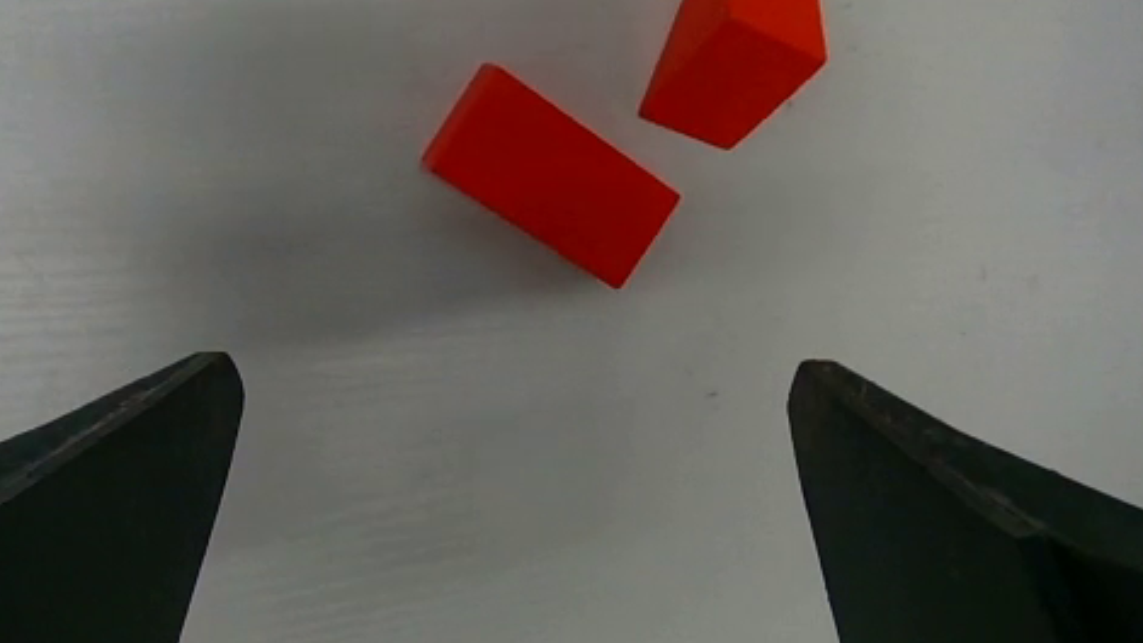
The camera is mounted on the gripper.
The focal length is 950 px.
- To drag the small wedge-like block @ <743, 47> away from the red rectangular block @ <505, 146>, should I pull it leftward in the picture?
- No
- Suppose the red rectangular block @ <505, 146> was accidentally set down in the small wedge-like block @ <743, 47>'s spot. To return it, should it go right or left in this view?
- Left
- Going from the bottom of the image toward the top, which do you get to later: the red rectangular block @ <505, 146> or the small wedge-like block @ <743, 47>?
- The small wedge-like block
